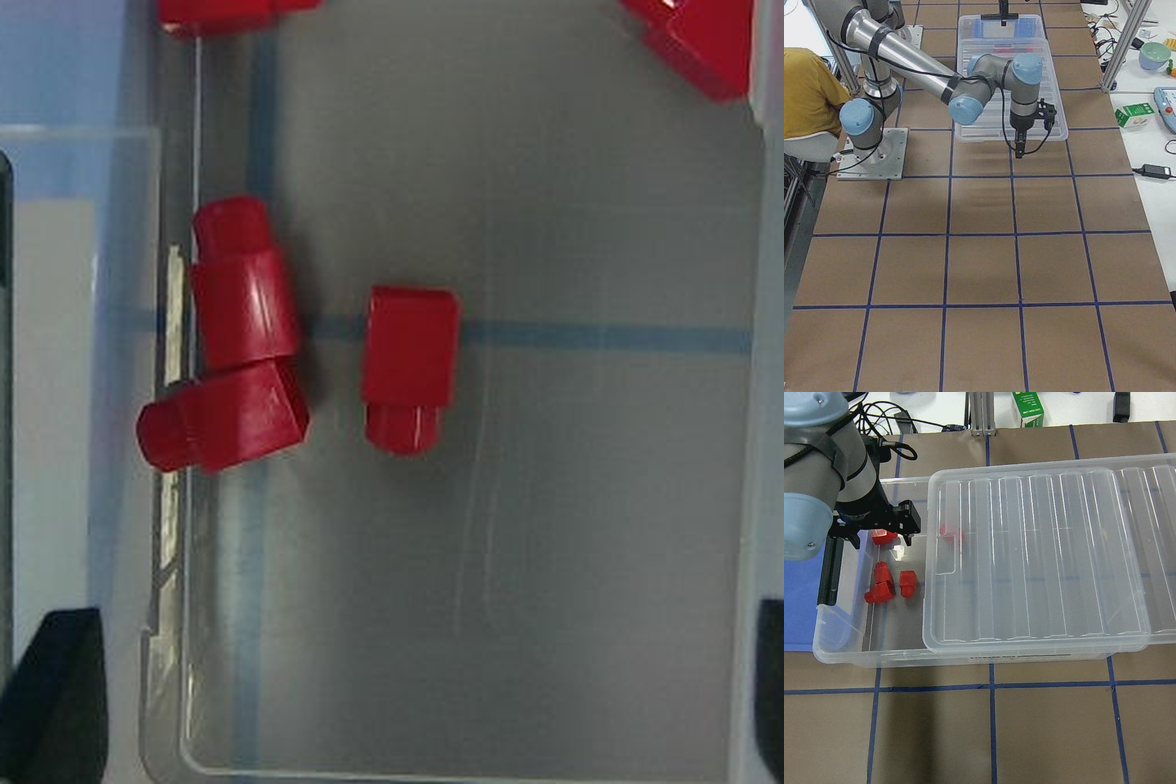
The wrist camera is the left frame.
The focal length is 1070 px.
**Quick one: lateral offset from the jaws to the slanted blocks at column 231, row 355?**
2.0 inches left.

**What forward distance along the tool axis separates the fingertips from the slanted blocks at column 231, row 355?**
8.1 inches.

